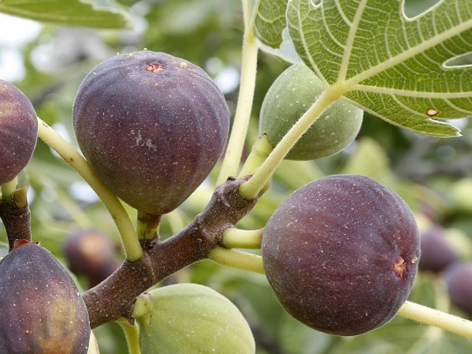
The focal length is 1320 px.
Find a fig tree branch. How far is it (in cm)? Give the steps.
Location: (167, 256)
Edges: (89, 315), (256, 198)
Size in the image = √((256 - 89)² + (315 - 198)²) = 204 px
True size ≈ 6.3 cm
Distance from the camera = focal length × true size / size in the image = 1320 × 6.3 / 204 = 40.8 cm
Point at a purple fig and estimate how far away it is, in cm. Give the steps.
Location: (150, 127)
Edges: (116, 55), (184, 199)
Size in the image = √((184 - 116)² + (199 - 55)²) = 159 px
True size ≈ 4.7 cm
Distance from the camera = focal length × true size / size in the image = 1320 × 4.7 / 159 = 39.0 cm
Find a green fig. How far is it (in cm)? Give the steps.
Location: (294, 107)
Edges: (268, 91), (348, 143)
Size in the image = √((348 - 268)² + (143 - 91)²) = 95 px
True size ≈ 3.3 cm
Distance from the camera = focal length × true size / size in the image = 1320 × 3.3 / 95 = 45.9 cm
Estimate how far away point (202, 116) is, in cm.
38.9
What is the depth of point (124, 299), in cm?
40.5
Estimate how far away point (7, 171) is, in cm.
36.6
